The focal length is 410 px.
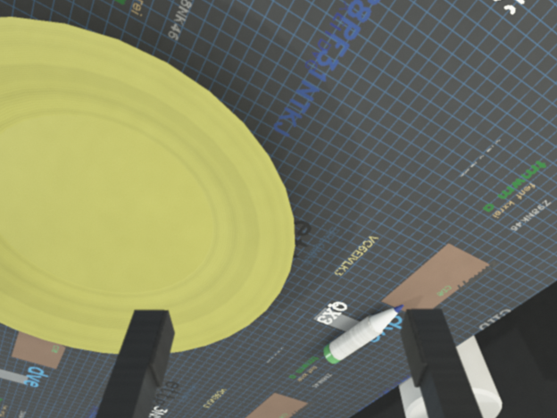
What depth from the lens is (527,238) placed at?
0.277 meters

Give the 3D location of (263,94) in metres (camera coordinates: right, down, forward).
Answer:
(-0.008, -0.061, 0.217)

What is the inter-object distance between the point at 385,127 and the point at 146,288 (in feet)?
0.687

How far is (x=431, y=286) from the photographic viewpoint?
1.013 ft

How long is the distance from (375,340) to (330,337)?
3.9 centimetres

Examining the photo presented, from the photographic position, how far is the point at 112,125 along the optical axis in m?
0.225

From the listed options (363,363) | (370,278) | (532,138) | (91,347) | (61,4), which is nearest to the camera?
(61,4)

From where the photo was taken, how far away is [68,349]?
0.371m

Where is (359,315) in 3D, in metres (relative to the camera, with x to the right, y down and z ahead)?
(0.066, 0.087, 0.332)

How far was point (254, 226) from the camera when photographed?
0.839 feet

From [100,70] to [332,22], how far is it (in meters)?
0.113

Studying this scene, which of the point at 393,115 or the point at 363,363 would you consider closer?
the point at 393,115

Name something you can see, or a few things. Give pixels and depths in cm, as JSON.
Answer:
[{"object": "plate", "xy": [124, 195], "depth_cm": 25.5}, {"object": "marker", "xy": [359, 335], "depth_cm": 32.6}]

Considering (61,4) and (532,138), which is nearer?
(61,4)

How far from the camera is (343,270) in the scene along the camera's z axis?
0.983 ft

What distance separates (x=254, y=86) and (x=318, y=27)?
4.3cm

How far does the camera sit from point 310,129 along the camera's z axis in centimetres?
22.9

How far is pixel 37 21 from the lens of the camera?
174 millimetres
